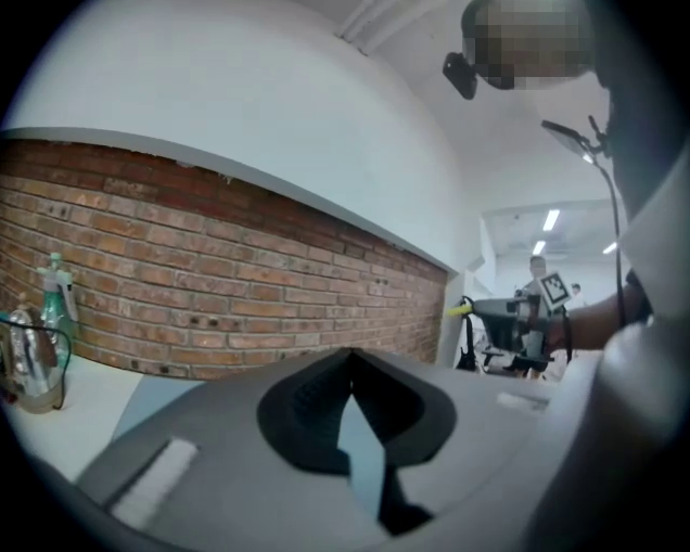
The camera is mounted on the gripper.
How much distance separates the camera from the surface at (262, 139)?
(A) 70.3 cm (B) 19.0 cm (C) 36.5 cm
(C) 36.5 cm
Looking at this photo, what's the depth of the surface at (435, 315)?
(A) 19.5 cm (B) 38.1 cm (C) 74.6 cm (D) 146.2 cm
(D) 146.2 cm
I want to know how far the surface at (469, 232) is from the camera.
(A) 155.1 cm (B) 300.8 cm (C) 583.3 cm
(A) 155.1 cm
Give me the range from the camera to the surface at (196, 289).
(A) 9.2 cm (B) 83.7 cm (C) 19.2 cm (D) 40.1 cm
(D) 40.1 cm
